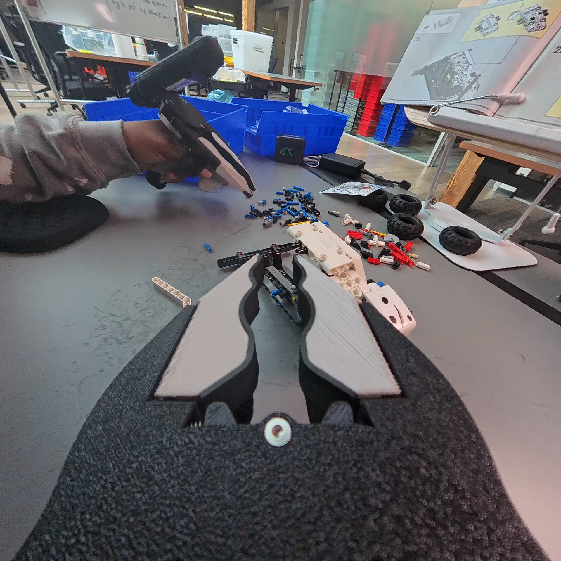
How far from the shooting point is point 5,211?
11.32 inches

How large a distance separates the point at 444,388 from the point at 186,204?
41.6 cm

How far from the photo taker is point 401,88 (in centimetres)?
39.9

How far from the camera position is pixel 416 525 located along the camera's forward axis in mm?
40

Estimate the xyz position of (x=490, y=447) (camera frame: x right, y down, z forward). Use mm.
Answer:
(153, 121, 171)

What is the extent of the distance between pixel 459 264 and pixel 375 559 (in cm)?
39.9

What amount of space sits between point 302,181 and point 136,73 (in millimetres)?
2857

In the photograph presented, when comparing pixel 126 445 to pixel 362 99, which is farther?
pixel 362 99

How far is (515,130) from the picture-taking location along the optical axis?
28.4cm

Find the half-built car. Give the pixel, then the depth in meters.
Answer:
[327,252], 0.176 meters

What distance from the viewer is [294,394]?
18.4 centimetres

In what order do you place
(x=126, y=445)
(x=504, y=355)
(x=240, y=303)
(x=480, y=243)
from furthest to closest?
(x=480, y=243), (x=504, y=355), (x=240, y=303), (x=126, y=445)

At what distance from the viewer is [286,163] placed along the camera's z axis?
0.617 meters

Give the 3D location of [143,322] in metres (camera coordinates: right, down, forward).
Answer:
(-0.127, 0.039, 0.218)

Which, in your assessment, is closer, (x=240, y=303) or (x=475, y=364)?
(x=240, y=303)

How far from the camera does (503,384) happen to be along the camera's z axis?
0.211 m

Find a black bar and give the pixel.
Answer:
(258,252)

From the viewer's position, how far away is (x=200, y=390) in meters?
0.064

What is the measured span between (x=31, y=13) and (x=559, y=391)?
9.109 ft
